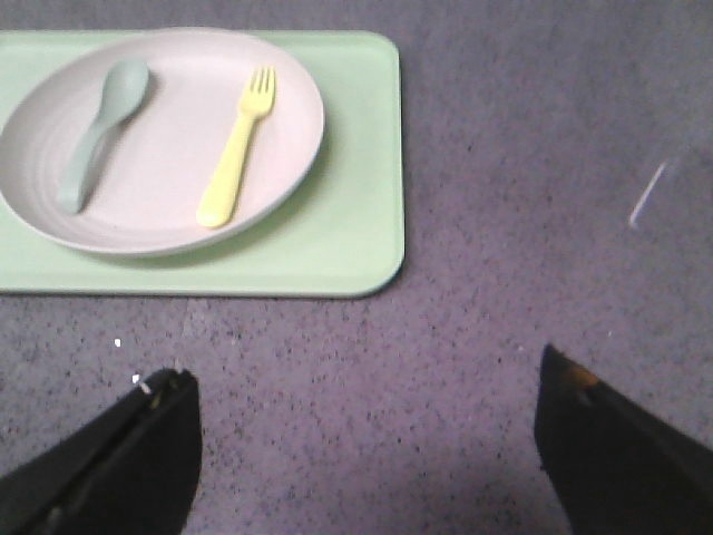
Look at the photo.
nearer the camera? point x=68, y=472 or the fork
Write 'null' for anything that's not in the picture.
point x=68, y=472
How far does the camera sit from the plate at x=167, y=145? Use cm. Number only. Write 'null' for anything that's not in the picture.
40.5
